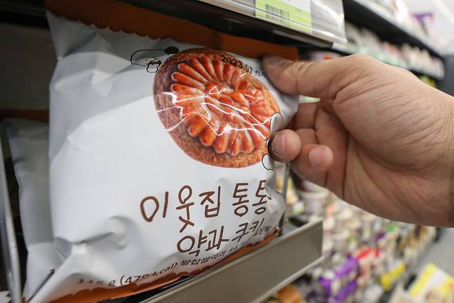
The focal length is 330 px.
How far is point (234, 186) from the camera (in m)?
0.282
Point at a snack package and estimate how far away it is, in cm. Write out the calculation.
Location: (33, 199)
Edge pixels: (26, 120), (38, 288)
Apparent span = √((38 - 26)² + (288 - 120)²) = 168 px
Real span ≈ 13.0 cm
Depth = focal length · real span / apparent span = 330 · 13.0 / 168 = 25.5 cm
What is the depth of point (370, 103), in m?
0.357
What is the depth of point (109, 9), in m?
0.268
